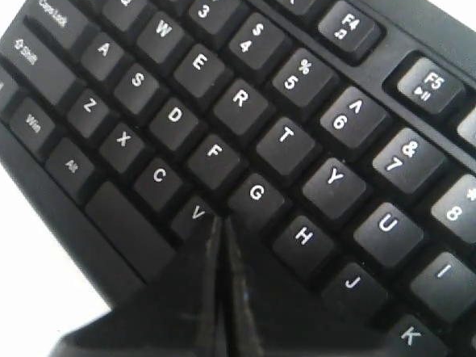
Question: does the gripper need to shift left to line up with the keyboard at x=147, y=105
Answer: Yes

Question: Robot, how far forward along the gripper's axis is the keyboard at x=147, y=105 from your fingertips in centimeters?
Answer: 3.6

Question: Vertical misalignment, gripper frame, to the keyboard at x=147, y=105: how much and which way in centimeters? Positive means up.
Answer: 4.1

